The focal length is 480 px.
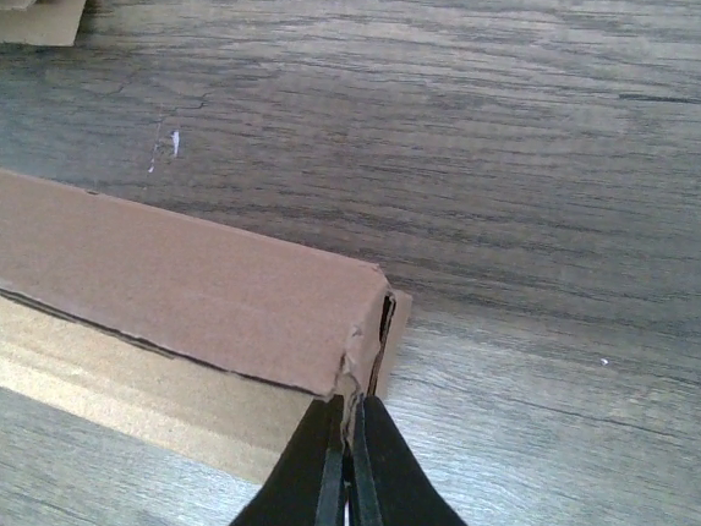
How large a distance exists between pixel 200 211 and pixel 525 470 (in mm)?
173

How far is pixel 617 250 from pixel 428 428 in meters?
0.100

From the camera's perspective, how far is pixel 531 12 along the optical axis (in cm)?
19.2

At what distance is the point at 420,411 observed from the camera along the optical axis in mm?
193

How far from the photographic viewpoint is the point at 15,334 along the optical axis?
11.7 cm

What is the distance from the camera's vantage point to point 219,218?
0.213 meters

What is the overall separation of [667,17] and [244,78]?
0.174 metres

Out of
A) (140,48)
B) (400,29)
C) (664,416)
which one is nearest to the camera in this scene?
(664,416)

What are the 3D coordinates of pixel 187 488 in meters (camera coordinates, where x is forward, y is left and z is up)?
(0.210, 0.072, -0.100)

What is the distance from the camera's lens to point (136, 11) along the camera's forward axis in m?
0.228

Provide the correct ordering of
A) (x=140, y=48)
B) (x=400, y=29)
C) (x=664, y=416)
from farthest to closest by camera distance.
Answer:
(x=140, y=48)
(x=400, y=29)
(x=664, y=416)

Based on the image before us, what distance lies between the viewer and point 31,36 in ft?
0.711

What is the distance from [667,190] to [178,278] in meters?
0.176

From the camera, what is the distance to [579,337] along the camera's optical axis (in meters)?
0.183

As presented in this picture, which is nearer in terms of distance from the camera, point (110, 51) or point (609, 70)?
point (609, 70)

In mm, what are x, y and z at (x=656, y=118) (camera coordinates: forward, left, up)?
(182, -116, 55)

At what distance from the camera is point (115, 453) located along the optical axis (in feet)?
0.713

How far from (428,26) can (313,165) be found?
0.076 m

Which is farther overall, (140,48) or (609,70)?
(140,48)

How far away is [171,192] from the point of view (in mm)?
219

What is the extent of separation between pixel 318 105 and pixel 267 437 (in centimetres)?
15.0

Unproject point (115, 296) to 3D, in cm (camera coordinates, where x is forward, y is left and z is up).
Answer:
(10.4, 5.2, -0.7)

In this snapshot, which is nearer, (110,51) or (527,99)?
(527,99)
